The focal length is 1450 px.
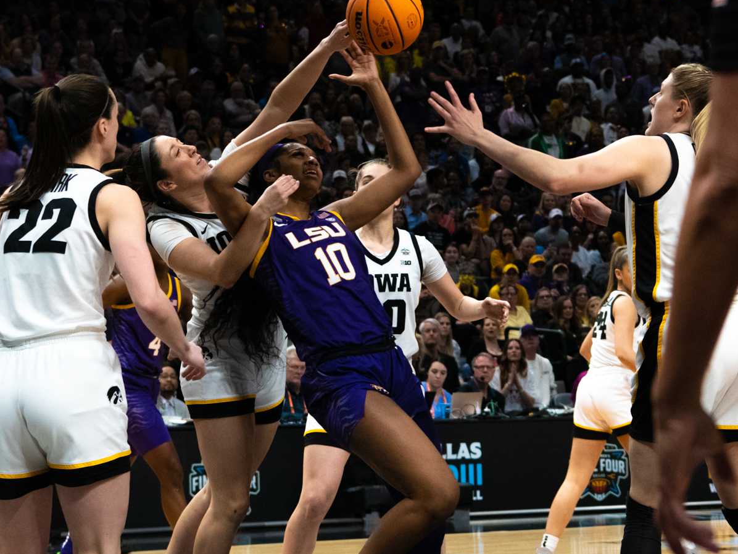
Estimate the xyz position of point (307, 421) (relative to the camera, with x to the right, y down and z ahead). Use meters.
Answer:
(-0.33, 0.78, 7.78)

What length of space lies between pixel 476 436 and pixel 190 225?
8396 mm

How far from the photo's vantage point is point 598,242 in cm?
1952

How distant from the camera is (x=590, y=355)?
10.6m

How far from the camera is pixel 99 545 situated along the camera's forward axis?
466 cm

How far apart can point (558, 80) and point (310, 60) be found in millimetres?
18507

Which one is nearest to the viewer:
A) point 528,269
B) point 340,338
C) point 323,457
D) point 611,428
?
point 340,338

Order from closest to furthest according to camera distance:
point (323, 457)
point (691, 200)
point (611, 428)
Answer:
1. point (691, 200)
2. point (323, 457)
3. point (611, 428)

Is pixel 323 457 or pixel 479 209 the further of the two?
pixel 479 209

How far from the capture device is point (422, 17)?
6812 mm

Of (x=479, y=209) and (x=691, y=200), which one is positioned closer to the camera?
(x=691, y=200)

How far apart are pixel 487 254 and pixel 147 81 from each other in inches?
207

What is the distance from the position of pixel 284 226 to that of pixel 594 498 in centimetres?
984

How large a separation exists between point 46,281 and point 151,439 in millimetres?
3707

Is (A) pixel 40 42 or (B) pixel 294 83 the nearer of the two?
(B) pixel 294 83

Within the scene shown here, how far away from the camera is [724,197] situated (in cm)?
206

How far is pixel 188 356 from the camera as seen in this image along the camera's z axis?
506 centimetres

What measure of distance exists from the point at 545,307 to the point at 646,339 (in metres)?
11.5

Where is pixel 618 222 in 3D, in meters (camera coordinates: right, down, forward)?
(1.11, -0.24, 6.50)

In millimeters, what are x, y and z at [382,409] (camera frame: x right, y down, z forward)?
(51, 511, 5602)

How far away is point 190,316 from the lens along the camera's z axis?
7988mm

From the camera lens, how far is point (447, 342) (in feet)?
48.9

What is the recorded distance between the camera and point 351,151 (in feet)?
64.9
